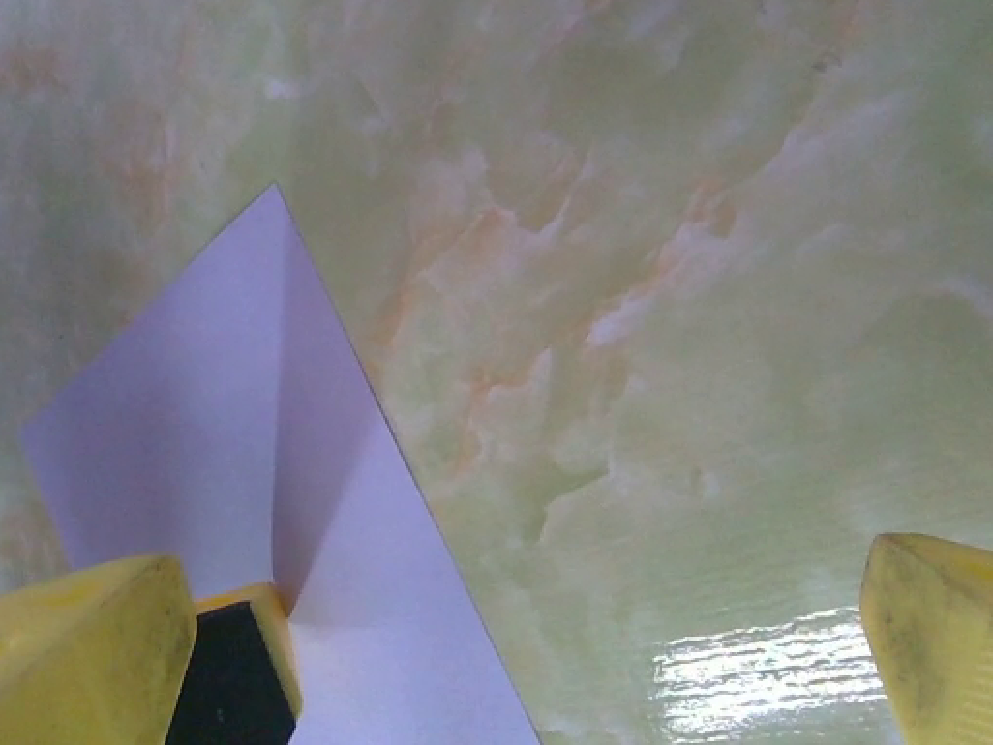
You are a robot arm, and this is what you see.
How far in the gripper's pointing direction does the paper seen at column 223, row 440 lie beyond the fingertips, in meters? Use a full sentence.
To be level with the paper seen at column 223, row 440, the gripper must still advance 0.121 meters.

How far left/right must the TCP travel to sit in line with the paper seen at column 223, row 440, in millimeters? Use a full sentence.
The side-to-side move that centers the gripper on the paper seen at column 223, row 440 is 90 millimeters to the left.

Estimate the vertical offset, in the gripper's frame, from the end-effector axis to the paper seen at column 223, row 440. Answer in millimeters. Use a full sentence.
The up/down offset of the paper seen at column 223, row 440 from the tool axis, in the gripper's frame, is 68 millimeters down.

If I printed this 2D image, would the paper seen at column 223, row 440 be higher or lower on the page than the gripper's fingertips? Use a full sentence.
The paper seen at column 223, row 440 is higher in the 2D image.

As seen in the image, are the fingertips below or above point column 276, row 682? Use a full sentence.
In the image, the fingertips are above point column 276, row 682.

